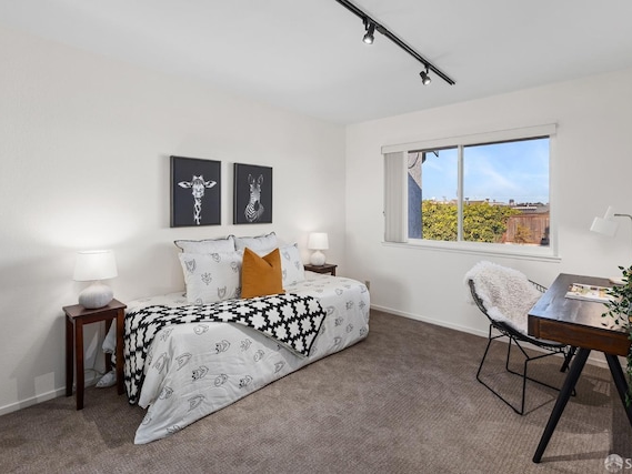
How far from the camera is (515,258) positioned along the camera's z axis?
3.52 meters

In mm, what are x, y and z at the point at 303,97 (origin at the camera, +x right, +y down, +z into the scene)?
(-119, -1417, 3705)

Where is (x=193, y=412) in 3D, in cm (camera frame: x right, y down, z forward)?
(-76, 109, 229)

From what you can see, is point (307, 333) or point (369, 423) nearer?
point (369, 423)

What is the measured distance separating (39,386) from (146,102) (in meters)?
2.26

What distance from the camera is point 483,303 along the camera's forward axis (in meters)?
2.55

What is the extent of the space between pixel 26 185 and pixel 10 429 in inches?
59.9

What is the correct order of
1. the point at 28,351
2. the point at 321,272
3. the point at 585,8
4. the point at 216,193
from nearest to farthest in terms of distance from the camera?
the point at 585,8 → the point at 28,351 → the point at 216,193 → the point at 321,272

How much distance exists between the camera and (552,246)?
11.0 ft

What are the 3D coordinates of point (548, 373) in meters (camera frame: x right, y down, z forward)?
(1.85, 1.09, 2.87)

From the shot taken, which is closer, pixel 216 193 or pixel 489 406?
pixel 489 406

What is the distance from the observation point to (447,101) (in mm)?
3806

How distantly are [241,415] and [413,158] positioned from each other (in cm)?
337

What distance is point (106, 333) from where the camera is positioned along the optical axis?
2.85 m

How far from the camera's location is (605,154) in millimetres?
2992

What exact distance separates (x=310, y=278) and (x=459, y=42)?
247cm

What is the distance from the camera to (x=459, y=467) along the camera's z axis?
6.07ft

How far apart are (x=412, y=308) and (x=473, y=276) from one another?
1743mm

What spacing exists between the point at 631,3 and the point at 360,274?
3.58 m

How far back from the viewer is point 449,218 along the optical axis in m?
4.13

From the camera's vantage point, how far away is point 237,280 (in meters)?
3.09

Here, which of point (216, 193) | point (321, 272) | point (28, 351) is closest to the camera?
point (28, 351)

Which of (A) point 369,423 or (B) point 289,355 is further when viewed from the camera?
(B) point 289,355
